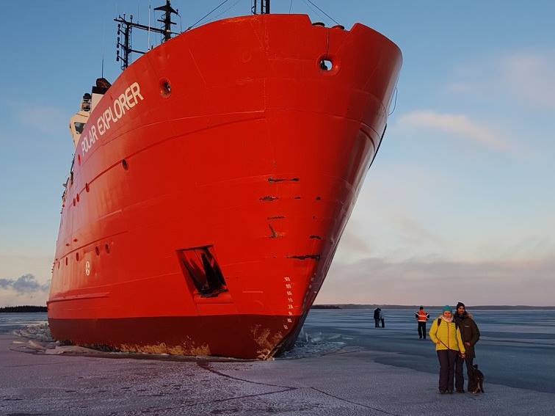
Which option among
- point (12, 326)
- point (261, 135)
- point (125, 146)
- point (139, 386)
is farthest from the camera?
point (12, 326)

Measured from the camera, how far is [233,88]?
25.6 ft

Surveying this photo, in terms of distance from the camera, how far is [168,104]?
8.34 metres

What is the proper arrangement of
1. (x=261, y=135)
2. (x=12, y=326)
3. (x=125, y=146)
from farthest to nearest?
1. (x=12, y=326)
2. (x=125, y=146)
3. (x=261, y=135)

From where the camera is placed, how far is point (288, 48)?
7.65 m

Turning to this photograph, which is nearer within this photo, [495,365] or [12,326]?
[495,365]

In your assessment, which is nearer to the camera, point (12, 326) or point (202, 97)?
point (202, 97)

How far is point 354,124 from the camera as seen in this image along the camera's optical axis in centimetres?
816

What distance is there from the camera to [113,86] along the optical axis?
32.6 feet

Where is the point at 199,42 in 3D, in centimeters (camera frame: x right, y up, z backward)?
(-120, 254, -799)

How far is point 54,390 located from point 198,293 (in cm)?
264

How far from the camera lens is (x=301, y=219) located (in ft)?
25.5

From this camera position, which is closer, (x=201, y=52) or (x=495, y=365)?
(x=201, y=52)

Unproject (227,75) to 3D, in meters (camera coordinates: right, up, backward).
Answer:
(-0.75, 1.99, -7.81)

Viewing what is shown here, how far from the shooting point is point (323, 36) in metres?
7.75

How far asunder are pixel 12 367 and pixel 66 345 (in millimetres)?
4570

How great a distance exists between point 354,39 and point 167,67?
299cm

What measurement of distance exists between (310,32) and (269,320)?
4327mm

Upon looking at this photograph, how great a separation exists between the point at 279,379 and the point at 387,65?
5.29 m

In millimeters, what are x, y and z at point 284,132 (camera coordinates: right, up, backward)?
(100, 1112, -7676)

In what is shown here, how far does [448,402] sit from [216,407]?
99.9 inches

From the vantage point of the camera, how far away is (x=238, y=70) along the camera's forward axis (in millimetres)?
7753

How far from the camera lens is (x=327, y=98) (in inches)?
308
